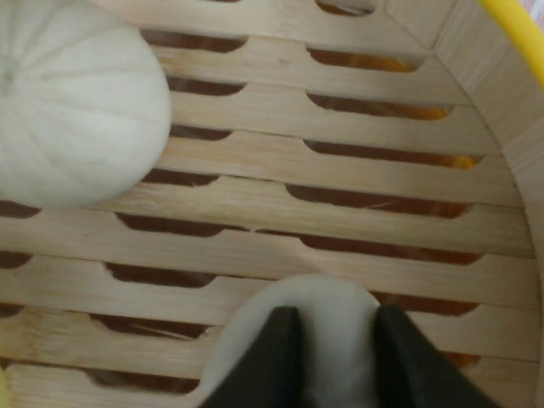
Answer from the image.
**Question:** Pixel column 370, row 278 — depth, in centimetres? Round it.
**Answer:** 14 cm

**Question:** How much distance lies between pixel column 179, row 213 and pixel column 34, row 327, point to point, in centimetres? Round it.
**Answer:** 5 cm

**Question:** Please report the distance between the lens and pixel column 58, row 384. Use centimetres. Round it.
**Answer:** 14 cm

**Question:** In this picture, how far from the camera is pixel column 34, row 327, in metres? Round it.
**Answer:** 0.15 m

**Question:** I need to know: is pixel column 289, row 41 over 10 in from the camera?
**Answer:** Nope

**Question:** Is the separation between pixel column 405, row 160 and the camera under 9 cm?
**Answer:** Nope

